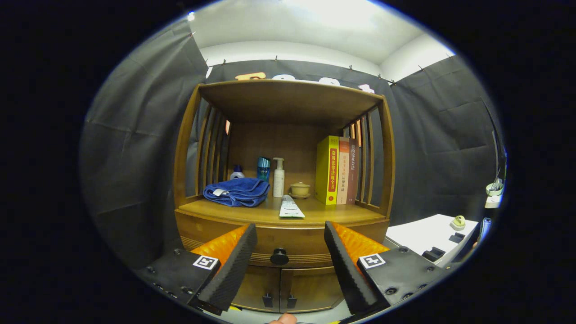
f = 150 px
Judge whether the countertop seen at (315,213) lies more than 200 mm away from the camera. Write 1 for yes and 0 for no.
1

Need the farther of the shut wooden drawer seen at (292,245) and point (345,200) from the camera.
Point (345,200)

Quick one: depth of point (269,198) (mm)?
Approximately 567 mm

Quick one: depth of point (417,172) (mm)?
Approximately 1077 mm

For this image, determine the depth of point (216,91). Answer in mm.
Approximately 343 mm

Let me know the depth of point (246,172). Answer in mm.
Approximately 632 mm

